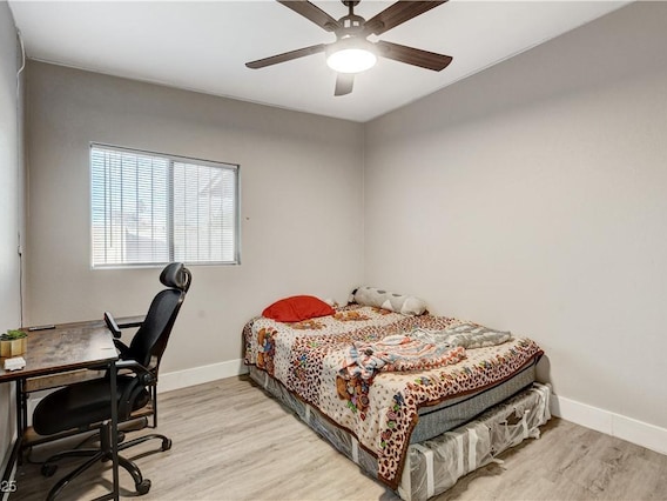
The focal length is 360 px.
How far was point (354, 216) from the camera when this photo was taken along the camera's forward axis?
4557 mm

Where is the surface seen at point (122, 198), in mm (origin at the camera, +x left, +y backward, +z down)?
(1861, -3160, -461)

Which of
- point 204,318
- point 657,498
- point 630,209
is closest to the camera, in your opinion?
point 657,498

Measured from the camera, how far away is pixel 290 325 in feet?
11.4

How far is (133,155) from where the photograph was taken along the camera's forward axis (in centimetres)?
320

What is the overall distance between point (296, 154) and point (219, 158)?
2.93ft

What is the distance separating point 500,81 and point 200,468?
3674 mm

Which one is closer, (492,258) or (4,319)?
(4,319)

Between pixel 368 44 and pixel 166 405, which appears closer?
pixel 368 44

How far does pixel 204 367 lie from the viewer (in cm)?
347

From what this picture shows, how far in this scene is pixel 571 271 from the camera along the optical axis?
2686 mm

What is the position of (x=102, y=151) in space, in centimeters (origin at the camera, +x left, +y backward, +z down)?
(198, -308, -85)

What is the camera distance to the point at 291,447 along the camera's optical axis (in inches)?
94.3

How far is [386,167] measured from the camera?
4.32 metres

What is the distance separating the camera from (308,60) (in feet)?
9.68

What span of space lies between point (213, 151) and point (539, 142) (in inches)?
114

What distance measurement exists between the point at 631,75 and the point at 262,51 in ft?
8.36

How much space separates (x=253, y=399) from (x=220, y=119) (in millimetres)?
2664

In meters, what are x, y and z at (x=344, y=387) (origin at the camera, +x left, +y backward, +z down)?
(-0.07, -2.29, 0.86)

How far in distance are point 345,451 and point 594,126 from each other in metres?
2.77

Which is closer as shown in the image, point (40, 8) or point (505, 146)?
point (40, 8)

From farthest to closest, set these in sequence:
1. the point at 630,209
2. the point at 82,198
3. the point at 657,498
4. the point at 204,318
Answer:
the point at 204,318, the point at 82,198, the point at 630,209, the point at 657,498

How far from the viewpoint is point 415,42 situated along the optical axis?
2692 millimetres
